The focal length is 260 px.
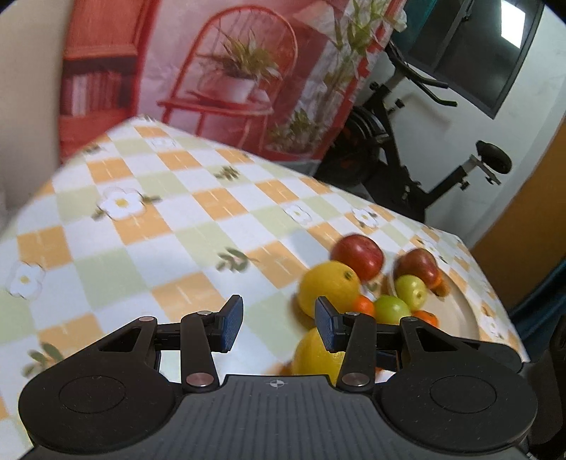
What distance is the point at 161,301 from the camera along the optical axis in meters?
0.20

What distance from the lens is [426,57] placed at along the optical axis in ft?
3.98

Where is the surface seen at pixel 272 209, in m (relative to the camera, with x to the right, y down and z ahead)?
(-0.007, -0.041, 0.364)

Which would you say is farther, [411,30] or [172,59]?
[411,30]

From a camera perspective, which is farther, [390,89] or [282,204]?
[390,89]

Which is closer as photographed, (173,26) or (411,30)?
(173,26)

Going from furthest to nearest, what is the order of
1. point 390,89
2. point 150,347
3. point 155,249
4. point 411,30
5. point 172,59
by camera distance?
point 411,30 → point 390,89 → point 172,59 → point 155,249 → point 150,347

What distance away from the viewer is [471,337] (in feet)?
0.99

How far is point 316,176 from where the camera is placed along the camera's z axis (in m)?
1.55

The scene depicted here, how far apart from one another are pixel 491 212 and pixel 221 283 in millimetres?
1552

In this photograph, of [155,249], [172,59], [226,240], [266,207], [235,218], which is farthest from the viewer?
[172,59]

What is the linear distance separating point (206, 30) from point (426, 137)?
1313 mm

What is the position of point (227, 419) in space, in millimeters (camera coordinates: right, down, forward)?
(-10, 37, 45)

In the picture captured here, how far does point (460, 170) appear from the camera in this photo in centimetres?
99.6

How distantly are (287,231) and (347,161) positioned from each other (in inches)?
47.22

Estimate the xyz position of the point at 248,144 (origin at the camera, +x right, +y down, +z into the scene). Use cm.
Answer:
(-11.0, -36.5, 97.0)

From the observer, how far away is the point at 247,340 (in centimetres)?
21.0

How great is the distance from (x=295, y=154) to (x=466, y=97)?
113.4cm

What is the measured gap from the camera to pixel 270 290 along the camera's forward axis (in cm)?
26.0

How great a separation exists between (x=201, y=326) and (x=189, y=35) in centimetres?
71.6

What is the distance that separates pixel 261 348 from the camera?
0.690 feet

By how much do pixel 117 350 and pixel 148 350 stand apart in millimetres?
14

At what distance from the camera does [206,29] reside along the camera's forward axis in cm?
51.4
